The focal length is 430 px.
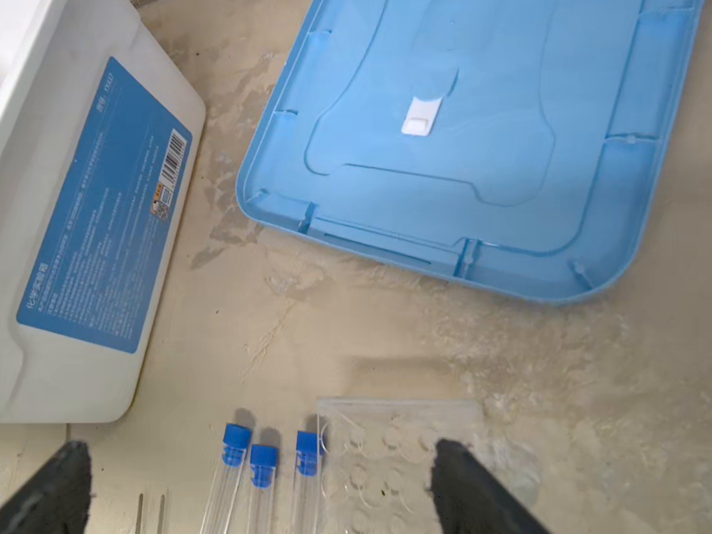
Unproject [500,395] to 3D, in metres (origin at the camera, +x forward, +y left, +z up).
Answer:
(0.241, -0.067, -0.058)

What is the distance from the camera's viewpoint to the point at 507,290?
0.780 feet

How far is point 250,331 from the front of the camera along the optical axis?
29.9 cm

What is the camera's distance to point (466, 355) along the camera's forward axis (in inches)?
9.90

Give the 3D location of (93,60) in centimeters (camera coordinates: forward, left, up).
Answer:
(25.3, 17.6, 13.0)

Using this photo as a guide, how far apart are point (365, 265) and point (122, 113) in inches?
7.93

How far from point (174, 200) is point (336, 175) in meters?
0.140

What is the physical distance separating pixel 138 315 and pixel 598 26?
34.6 cm

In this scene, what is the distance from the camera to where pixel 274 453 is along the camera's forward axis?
0.261m

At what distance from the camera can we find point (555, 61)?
0.913ft

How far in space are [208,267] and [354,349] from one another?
13.5 cm

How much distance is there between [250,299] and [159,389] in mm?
95

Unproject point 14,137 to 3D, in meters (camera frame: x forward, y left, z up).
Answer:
(0.203, 0.189, 0.067)

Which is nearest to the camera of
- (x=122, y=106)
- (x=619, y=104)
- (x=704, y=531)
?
(x=704, y=531)

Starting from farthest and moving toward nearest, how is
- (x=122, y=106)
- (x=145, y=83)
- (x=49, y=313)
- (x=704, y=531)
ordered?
(x=145, y=83)
(x=122, y=106)
(x=49, y=313)
(x=704, y=531)

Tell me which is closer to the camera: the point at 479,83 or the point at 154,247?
the point at 479,83

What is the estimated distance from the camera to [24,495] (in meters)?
0.069

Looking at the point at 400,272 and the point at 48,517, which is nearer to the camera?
the point at 48,517

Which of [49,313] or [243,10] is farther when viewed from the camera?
[243,10]

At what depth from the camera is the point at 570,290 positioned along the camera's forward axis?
242 mm

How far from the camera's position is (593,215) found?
0.248 metres

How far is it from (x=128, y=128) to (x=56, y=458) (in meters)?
0.269

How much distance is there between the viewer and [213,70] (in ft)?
1.334
